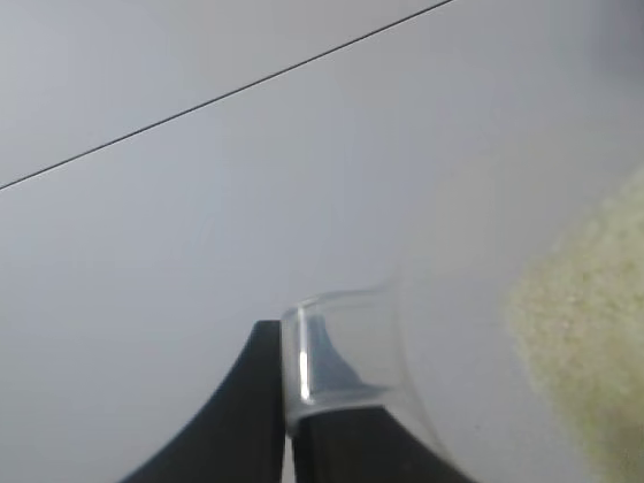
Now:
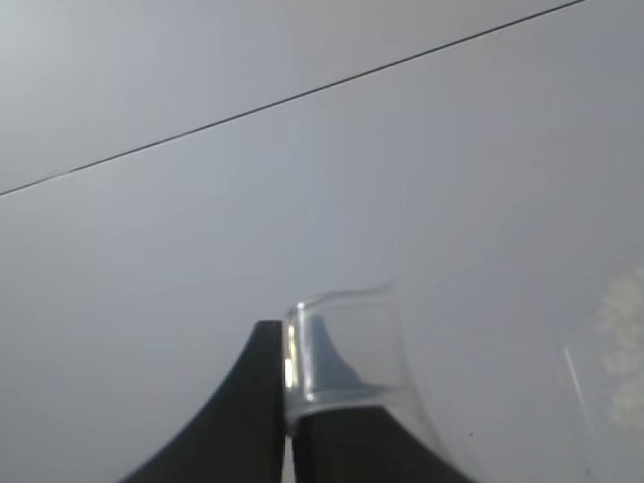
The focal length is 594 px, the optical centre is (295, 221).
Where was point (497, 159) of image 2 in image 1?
[395, 159]
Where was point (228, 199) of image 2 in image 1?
[122, 224]
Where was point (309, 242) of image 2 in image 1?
[214, 261]
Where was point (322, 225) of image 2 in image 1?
[226, 243]
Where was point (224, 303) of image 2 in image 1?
[128, 336]
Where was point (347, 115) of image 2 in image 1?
[242, 125]
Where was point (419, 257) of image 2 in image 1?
[327, 265]
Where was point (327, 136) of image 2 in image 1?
[222, 148]
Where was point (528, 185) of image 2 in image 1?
[427, 182]
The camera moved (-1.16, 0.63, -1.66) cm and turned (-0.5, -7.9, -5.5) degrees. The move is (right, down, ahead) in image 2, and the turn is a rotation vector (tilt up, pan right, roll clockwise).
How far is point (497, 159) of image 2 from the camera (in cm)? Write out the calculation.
In image 1: (395, 159)
Lens distortion: small
With the camera's turn undone = (395, 159) rotated by (0.5, 7.9, 5.5) degrees = (488, 166)
Parallax in x = 488 − 497 = -9 px, too small to triangulate
Depth by eye ≈ 43.8 cm
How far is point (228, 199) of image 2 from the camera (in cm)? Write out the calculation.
In image 1: (122, 224)
Lens distortion: small
With the camera's turn undone = (122, 224) rotated by (0.5, 7.9, 5.5) degrees = (209, 207)
Parallax in x = 209 − 228 = -19 px
Pixels from centre = 209 − 295 = -86 px
Depth = (focal length × move right − pixels from centre × move ahead) / parallax = (594 × (-1.16) − (-86) × (-1.66)) / (-19) = (-689.04 − 142.76) / (-19) = -831.8 / (-19) = 43.8 cm
